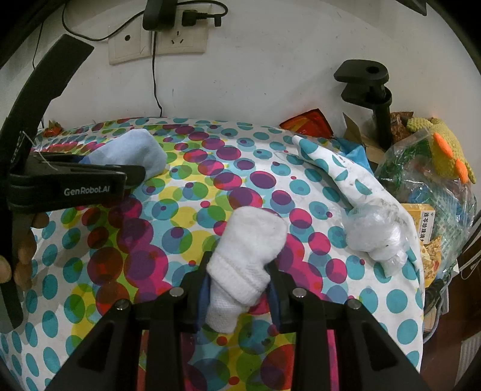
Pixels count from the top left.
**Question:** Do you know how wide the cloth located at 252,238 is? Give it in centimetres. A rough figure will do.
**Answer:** 3

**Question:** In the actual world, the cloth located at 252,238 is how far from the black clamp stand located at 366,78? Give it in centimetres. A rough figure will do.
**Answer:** 24

